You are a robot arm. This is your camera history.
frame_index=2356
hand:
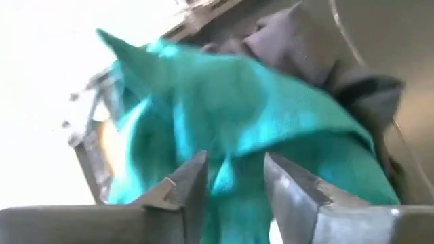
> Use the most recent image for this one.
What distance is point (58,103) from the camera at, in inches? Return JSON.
{"result_in": 9.3}
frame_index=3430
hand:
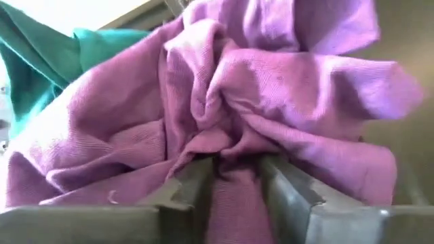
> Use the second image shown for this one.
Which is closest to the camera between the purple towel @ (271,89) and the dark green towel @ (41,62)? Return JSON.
{"result": "purple towel"}
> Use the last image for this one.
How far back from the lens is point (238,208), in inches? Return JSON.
{"result_in": 3.6}
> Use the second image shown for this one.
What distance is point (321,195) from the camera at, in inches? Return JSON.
{"result_in": 2.5}
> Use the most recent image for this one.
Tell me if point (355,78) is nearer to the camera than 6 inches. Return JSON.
{"result": true}
